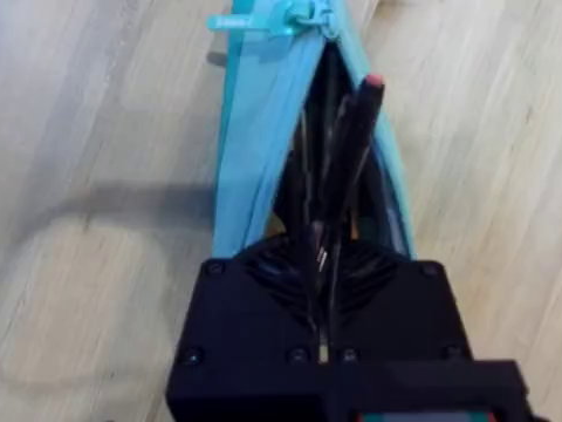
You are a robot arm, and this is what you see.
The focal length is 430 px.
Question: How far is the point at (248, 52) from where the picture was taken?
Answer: The depth is 0.241 meters.

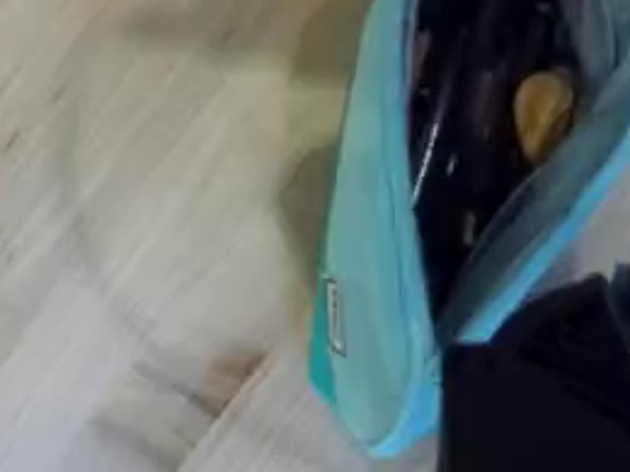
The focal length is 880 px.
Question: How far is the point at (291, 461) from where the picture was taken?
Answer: The depth is 0.420 meters.

